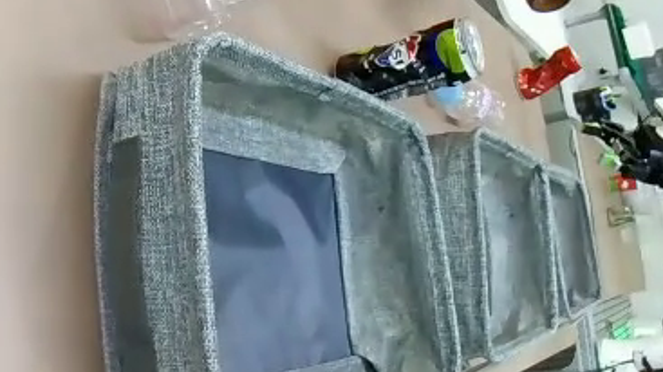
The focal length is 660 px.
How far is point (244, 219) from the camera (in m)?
0.452
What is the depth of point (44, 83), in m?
0.340
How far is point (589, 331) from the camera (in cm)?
198.6
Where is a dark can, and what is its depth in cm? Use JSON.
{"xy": [436, 58], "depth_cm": 54.7}
